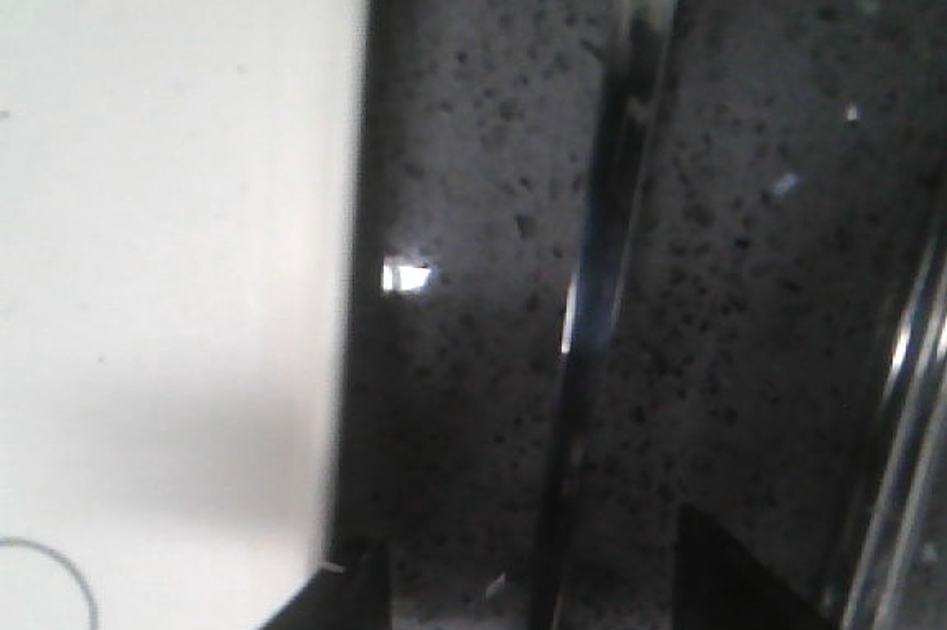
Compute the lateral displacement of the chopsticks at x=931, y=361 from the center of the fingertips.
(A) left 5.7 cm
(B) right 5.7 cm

B

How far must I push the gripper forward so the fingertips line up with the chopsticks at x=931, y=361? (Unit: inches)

0.6 in

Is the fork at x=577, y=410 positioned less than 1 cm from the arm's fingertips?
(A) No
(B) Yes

A

